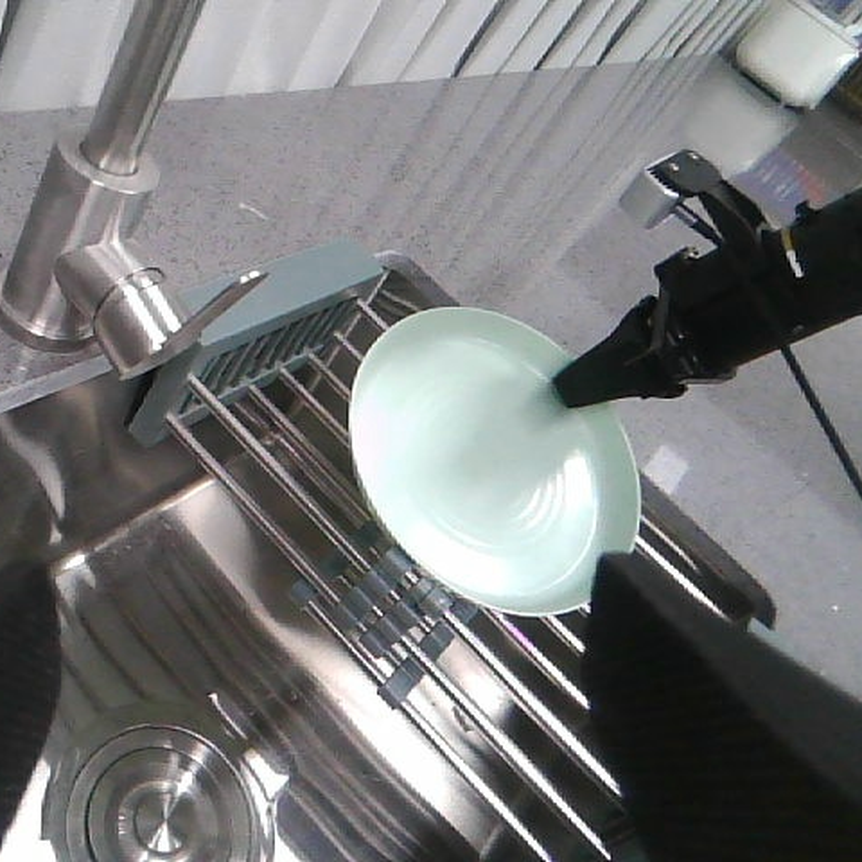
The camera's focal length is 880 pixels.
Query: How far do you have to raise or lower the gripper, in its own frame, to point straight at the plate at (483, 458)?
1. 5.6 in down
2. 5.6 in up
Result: 1
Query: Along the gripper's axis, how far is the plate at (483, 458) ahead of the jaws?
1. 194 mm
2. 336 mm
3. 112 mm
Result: 2
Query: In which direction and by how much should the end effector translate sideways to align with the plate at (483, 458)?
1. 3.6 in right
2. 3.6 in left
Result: 1
